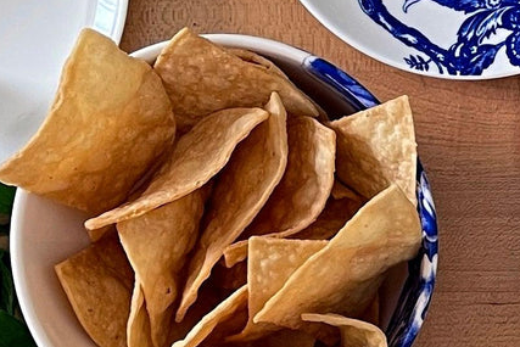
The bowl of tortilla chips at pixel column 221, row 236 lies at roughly 0.72 m from the camera.
